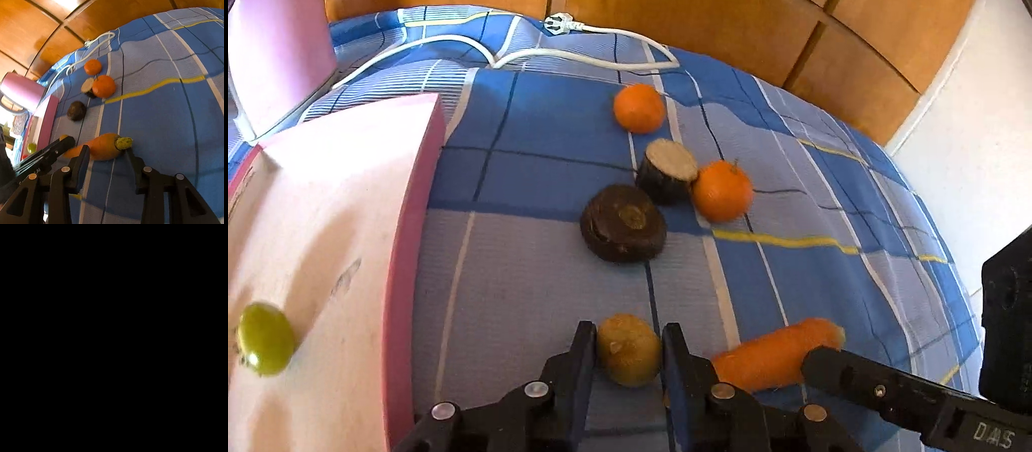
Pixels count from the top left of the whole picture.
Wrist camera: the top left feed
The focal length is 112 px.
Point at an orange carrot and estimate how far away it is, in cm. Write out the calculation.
Position in the image: (101, 147)
Edge pixels: (93, 138), (103, 160)
Apparent size = √((103 - 93)² + (160 - 138)²) = 24 px
True size ≈ 2.7 cm
Depth = focal length · true size / apparent size = 112 · 2.7 / 24 = 12.6 cm
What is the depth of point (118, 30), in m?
0.277
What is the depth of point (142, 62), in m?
0.168
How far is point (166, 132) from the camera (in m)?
0.103
